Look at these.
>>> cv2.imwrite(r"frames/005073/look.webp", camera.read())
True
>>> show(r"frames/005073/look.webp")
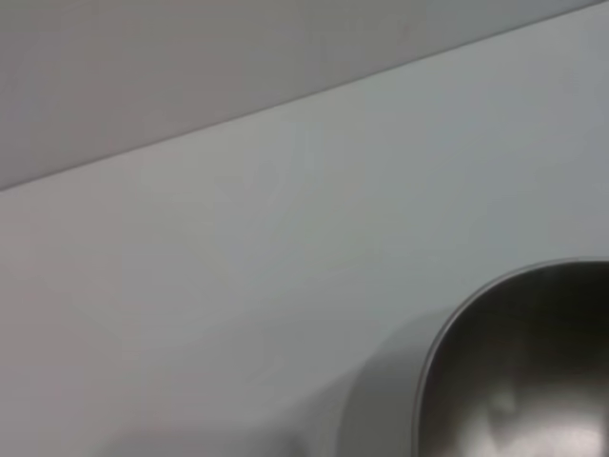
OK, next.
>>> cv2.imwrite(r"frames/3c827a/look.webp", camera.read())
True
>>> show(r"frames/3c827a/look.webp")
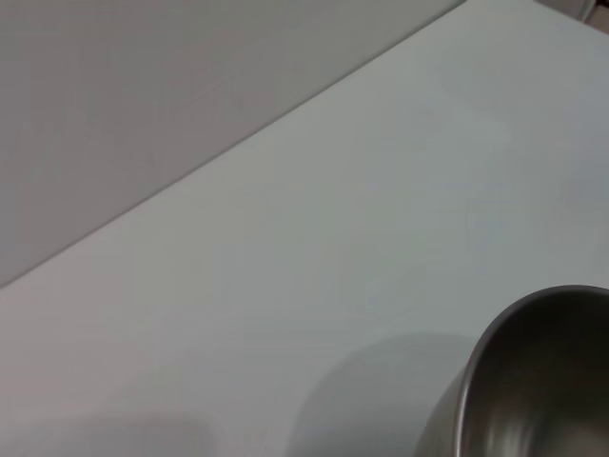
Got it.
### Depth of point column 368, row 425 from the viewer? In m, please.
It's about 0.325 metres away.

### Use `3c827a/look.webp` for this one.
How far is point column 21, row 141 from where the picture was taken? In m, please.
Somewhere near 0.305 metres.

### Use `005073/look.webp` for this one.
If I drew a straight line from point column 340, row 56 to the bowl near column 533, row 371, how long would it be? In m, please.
0.316 metres or so.

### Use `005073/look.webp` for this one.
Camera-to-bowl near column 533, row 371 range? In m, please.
I'd say 0.292 metres.

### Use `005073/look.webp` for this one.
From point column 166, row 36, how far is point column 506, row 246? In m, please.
~0.274 metres

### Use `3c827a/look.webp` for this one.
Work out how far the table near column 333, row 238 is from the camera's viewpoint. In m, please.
I'd say 0.415 metres.

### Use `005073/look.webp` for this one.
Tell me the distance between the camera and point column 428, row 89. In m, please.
I'd estimate 0.534 metres.

